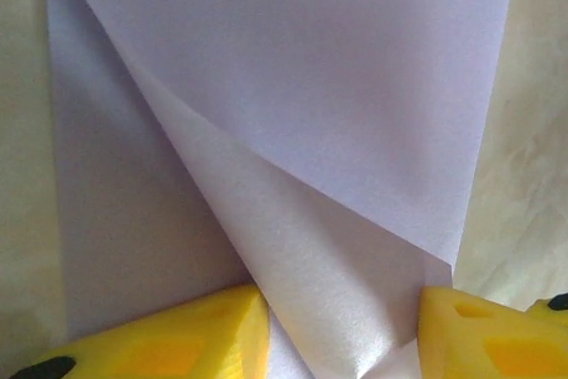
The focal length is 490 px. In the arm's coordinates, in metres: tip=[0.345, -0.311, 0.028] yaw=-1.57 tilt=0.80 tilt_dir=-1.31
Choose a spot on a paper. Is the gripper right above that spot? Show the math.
Paper: pixel (309, 53)
Going straight down, the gripper lands at: (342, 309)
Offset right in the picture ≈ -0.002 m
Offset up in the picture ≈ 0.049 m
Picture right, in the arm's axes = (cos(yaw), sin(yaw)) = (cos(-1.57), sin(-1.57)) = (0.001, -1.000)
Picture up, in the arm's axes = (-sin(yaw), cos(yaw)) = (1.000, 0.001)
Move = offset right × picture right + offset up × picture up = -0.002 × (0.001, -1.000) + 0.049 × (1.000, 0.001) = (0.049, 0.002) m
Target = tip + move = (0.345, -0.311) + (0.049, 0.002) = (0.394, -0.309) m
Distance to move = √(0.049² + 0.002²) = 0.049 m
Lined up (within 0.02 m)? 0.049 ≥ 0.02, so no
